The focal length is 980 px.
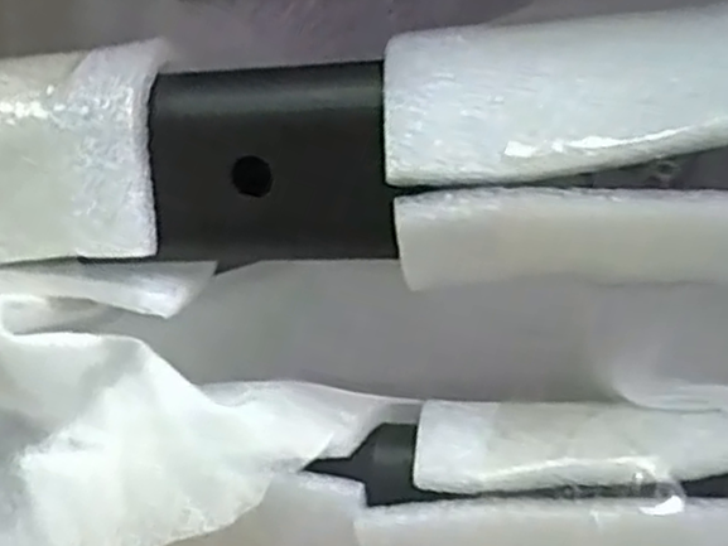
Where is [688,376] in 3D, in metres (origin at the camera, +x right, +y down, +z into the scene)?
(0.068, 0.022, 0.203)

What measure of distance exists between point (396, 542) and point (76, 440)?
0.255 ft

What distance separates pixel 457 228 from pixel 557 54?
3.6 centimetres

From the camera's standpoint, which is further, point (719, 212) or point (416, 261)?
point (416, 261)

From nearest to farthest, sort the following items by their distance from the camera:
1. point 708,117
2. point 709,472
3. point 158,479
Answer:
point 708,117 → point 709,472 → point 158,479

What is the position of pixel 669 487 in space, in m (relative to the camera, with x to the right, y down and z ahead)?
(0.058, 0.041, 0.182)

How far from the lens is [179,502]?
0.198 meters

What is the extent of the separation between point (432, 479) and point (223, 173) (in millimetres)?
74

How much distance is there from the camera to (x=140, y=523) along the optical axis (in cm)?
20.2

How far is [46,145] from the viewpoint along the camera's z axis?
194 mm

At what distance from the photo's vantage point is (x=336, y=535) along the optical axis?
196mm

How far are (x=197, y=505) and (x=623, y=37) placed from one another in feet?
0.399

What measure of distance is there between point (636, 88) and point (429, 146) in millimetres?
37

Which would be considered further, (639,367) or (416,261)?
(639,367)

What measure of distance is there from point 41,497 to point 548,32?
14.7cm

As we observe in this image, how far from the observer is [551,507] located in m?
0.186

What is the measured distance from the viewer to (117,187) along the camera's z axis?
0.623 feet

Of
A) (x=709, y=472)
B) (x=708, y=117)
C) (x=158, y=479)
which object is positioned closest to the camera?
(x=708, y=117)

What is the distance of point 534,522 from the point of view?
0.187 m

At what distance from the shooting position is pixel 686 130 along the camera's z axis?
0.523ft

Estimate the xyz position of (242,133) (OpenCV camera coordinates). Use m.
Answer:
(-0.024, -0.027, 0.193)

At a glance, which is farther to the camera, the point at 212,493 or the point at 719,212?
the point at 212,493

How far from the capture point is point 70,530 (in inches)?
8.35
